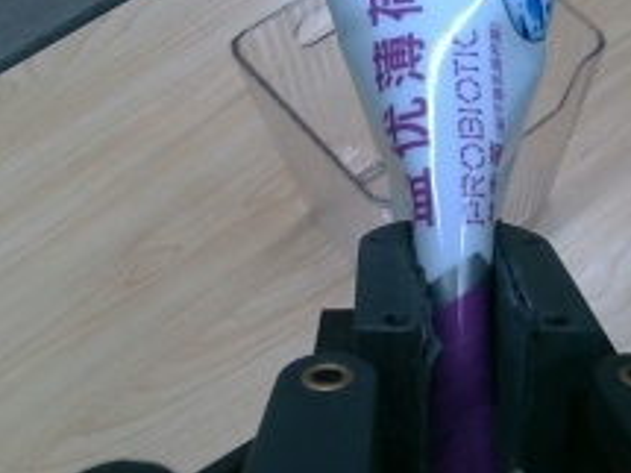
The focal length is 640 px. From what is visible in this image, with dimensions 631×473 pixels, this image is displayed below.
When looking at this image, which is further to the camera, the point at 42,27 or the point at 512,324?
the point at 42,27

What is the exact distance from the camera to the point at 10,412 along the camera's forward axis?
1.008 ft

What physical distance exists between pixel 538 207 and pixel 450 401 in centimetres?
24.1

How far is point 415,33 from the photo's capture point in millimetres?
89

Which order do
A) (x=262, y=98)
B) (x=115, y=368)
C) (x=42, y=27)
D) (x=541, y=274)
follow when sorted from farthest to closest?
(x=42, y=27) → (x=115, y=368) → (x=262, y=98) → (x=541, y=274)

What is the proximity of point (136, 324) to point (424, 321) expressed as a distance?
0.852 feet

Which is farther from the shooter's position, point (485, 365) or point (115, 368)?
point (115, 368)

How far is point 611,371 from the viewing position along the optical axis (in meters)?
0.07

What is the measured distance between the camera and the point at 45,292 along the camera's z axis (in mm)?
337

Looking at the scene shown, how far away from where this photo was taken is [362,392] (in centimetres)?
6.9

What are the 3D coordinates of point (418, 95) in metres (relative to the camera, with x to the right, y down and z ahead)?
(0.015, -0.020, 0.089)

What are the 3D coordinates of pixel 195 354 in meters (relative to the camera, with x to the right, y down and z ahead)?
(-0.055, 0.055, 0.305)

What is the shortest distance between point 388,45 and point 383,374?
1.80 inches

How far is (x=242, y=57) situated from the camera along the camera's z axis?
23.2 cm

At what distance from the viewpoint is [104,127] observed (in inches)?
15.23

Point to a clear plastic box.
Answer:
[306, 77]

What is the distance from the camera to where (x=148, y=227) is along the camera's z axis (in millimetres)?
346

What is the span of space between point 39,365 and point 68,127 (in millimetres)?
146
